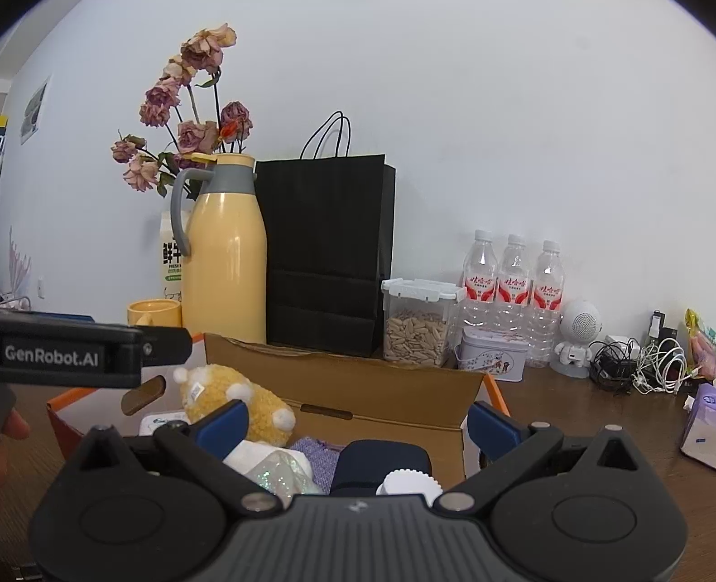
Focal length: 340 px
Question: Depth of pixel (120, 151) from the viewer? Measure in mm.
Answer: Approximately 558mm

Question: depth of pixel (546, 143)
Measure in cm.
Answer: Approximately 52.5cm

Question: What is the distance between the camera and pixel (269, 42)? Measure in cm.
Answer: Approximately 63.7cm

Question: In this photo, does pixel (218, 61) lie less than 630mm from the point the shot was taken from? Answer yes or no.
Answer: Yes

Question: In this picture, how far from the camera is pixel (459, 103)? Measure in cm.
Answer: Approximately 56.0cm

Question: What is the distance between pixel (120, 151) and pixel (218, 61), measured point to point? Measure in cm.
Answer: Approximately 34.3cm

